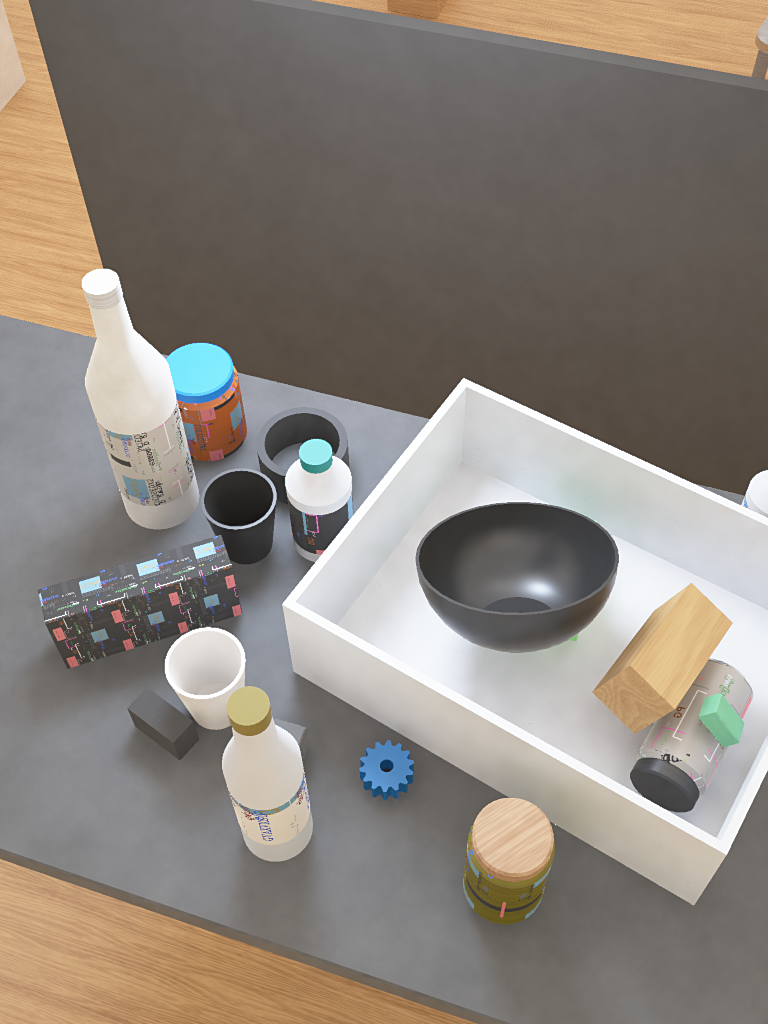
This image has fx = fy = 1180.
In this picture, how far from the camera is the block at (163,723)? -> about 102.0 cm
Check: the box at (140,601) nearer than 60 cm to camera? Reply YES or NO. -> NO
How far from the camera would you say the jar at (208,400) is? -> about 115.7 cm
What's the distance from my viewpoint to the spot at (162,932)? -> about 180.1 cm
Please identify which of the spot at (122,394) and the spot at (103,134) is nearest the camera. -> the spot at (122,394)
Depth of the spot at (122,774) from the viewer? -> about 103.3 cm
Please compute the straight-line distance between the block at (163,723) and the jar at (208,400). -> about 32.4 cm
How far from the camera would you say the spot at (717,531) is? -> about 107.5 cm
